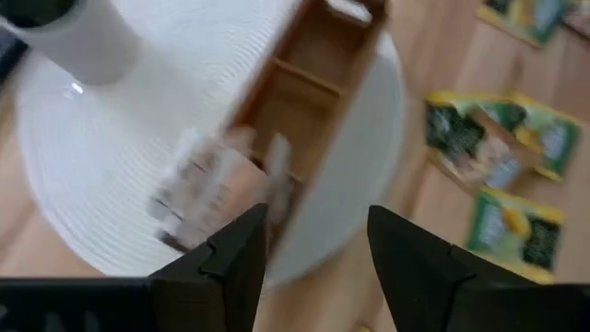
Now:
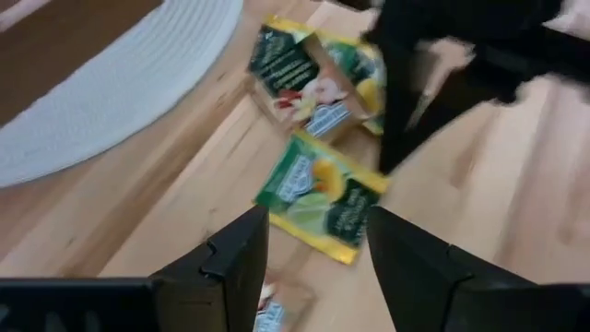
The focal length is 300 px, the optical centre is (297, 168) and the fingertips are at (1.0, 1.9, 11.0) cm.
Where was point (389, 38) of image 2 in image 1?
out of view
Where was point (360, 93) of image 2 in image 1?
[522, 141]
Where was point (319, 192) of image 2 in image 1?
[512, 233]
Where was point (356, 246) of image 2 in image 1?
[550, 271]
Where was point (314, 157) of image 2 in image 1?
[501, 206]
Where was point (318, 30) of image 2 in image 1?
[474, 97]
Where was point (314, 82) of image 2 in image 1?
[483, 143]
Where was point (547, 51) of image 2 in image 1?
out of view
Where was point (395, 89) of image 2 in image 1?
out of view
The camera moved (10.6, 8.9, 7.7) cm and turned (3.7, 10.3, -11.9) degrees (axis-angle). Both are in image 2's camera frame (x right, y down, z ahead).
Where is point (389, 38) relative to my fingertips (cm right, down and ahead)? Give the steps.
In image 1: out of view, so can't triangulate
Estimated depth ≈ 13.7 cm
Right of the camera = (x − centre x) × depth / focal length = (389 − 297) × 13.7 / 300 = 4.2 cm
Down from the camera = (y − centre y) × depth / focal length = (38 − 168) × 13.7 / 300 = -5.9 cm
From the fingertips = (right, down, depth) − fingertips = (4.2, -5.9, 13.7) − (1.0, 1.9, 11.0) = (3.2, -7.8, 2.7) cm
Is that point where the fingertips would close? no
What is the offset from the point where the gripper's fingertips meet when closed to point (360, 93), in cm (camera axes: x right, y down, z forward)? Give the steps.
In image 1: (522, 141)
Lens distortion: small
Without the rotation = (522, 141) rotated by (-3.7, -10.3, 11.9) degrees = (446, 199)
Disparity in y = 199 − 93 = 106 px
Pixels from centre = 199 − 168 = 31 px
Depth = (focal length × move down − pixels from centre × move ahead) / disparity = (300 × 8.9 − 31 × 7.7) / 106 = (2670 − 238.7) / 106 = 2431.3 / 106 = 22.9 cm
Right of the camera = (x − centre x) × depth / focal length = (360 − 297) × 22.9 / 300 = 4.8 cm
Down from the camera = (y − centre y) × depth / focal length = (93 − 168) × 22.9 / 300 = -5.7 cm
From the fingertips = (right, down, depth) − fingertips = (4.8, -5.7, 22.9) − (1.0, 1.9, 11.0) = (3.8, -7.6, 11.9) cm
Is that point where the fingertips would close? no
